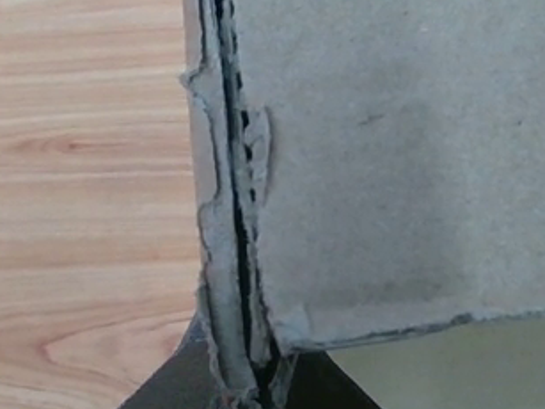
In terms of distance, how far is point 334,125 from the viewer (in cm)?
7.4

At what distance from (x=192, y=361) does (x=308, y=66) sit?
1.85 inches

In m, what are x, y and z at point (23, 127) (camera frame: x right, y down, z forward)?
(-0.085, -0.026, 0.262)

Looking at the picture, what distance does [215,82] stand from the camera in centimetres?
7.8

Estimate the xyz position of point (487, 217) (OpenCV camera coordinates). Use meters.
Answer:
(0.020, 0.001, 0.071)

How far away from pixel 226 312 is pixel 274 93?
22 mm

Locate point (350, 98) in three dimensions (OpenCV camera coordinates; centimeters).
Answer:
(0.7, -1.0, 7.4)

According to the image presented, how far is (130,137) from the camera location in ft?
0.854

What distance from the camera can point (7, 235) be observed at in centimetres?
25.2

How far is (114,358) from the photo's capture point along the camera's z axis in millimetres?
242

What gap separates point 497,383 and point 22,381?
148 millimetres

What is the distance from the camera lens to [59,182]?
0.842ft

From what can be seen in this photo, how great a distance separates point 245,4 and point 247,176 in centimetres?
1.7

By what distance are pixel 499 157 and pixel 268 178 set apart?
0.022 meters

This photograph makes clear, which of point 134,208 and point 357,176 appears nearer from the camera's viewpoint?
point 357,176

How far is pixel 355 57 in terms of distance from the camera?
0.246ft

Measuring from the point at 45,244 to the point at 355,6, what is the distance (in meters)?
0.197

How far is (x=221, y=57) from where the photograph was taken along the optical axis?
3.06 inches

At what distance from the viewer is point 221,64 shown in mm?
78
